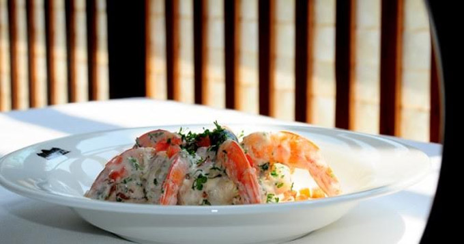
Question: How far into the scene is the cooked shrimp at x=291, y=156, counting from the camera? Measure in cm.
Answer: around 79.3 centimetres

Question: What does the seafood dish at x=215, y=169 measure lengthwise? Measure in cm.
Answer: around 14.2 centimetres

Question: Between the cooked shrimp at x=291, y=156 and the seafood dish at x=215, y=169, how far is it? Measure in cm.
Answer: around 7.8 centimetres

